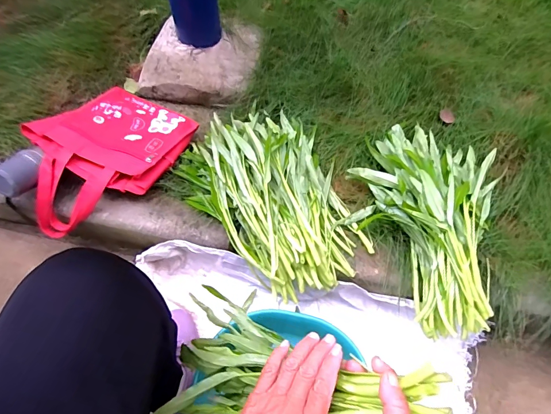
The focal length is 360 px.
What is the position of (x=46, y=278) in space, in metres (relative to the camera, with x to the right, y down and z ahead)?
(-0.239, 0.075, 0.379)

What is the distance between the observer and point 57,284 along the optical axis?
15.04 inches

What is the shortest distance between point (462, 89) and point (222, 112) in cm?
67.4

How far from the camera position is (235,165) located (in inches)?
28.57

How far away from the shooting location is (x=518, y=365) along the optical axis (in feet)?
2.530

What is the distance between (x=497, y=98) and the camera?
0.945 metres

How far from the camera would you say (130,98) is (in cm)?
92.1

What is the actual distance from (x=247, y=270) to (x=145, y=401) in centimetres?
39.8

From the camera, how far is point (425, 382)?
0.309 metres

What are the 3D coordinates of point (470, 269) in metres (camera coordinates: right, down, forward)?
(0.347, 0.112, 0.639)

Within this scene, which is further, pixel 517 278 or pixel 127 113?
pixel 127 113

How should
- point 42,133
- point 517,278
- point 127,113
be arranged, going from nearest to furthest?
point 517,278 < point 42,133 < point 127,113

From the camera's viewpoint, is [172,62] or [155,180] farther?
[172,62]

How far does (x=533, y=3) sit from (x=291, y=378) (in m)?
1.431

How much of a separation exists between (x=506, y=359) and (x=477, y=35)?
884 millimetres

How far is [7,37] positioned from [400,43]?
3.977 feet

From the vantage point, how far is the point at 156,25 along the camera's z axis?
3.537 ft

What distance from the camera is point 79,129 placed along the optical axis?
781 mm

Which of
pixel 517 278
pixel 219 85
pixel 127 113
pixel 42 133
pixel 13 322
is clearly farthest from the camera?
pixel 219 85

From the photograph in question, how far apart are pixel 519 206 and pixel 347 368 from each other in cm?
68.0

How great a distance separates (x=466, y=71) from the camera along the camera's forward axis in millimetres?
1017

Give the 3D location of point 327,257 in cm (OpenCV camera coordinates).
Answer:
(10.4, 10.0, 71.4)

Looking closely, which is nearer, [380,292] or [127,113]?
[380,292]
